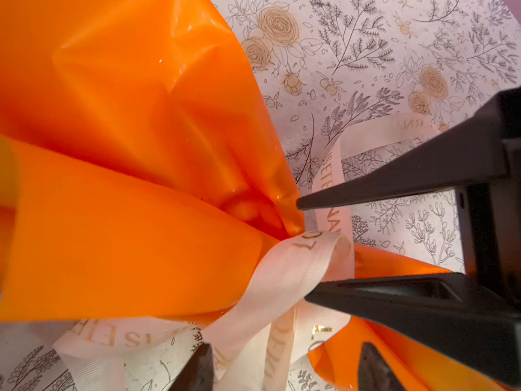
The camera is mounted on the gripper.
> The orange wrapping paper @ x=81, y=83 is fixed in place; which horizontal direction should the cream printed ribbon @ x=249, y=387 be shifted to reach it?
left
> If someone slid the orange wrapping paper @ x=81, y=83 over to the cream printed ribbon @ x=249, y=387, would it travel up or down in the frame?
down
